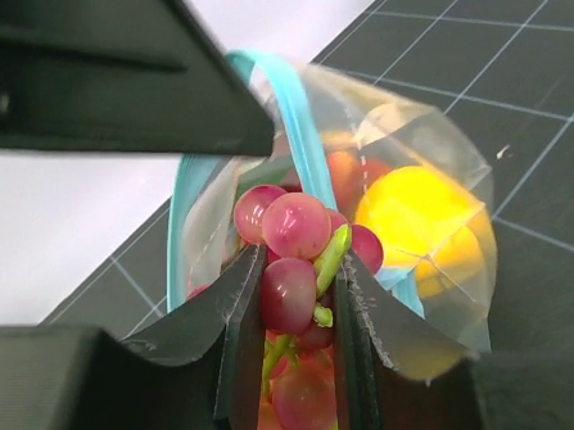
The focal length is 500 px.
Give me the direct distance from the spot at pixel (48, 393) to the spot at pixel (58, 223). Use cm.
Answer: approx. 58.7 cm
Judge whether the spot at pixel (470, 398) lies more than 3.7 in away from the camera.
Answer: no
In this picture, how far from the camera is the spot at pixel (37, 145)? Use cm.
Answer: approx. 10.9 cm
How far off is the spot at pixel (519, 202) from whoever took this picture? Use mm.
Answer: approx. 356 mm
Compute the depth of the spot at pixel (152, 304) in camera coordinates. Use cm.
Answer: approx. 46.7 cm
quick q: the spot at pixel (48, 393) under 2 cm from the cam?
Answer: no
